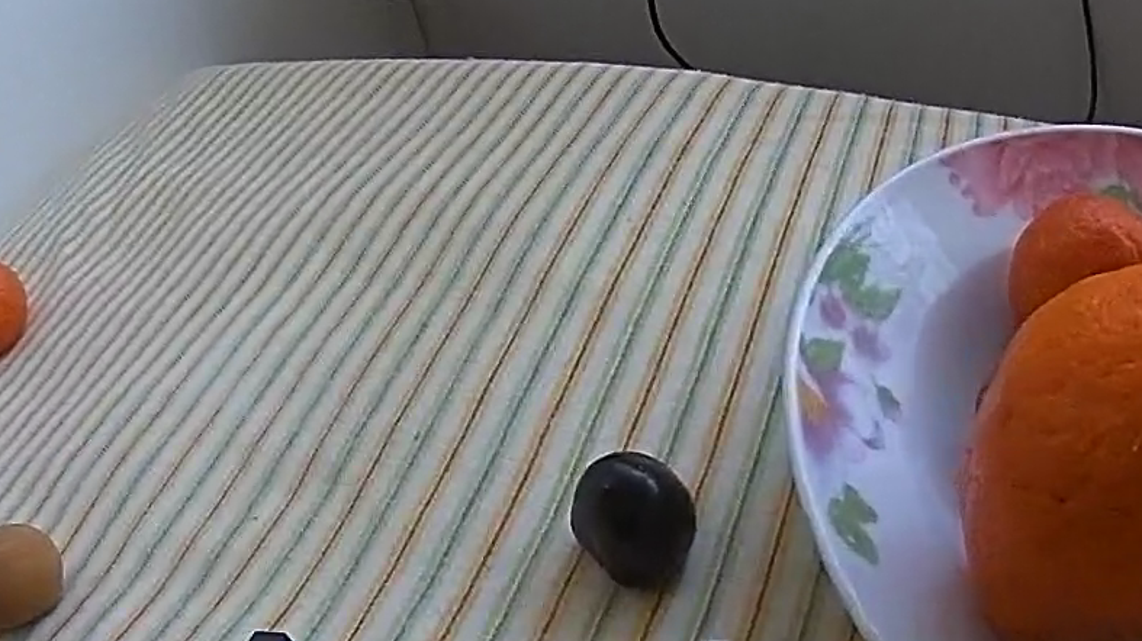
Which of the tiny orange fruit at <1083, 234> or the dark round fruit at <631, 508> would come nearer the other if slid leftward in the camera's view?
a. the dark round fruit b. the tiny orange fruit

b.

If the brown fruit at <10, 573> were packed so it is in the same image column as the tiny orange fruit at <1083, 234>, would that mean pushing it right?
a. no b. yes

b.

If you rotated this photo by 180 degrees, would the dark round fruit at <631, 508> be the higher of the two, compared with the tiny orange fruit at <1083, 234>?
a. no b. yes

b.

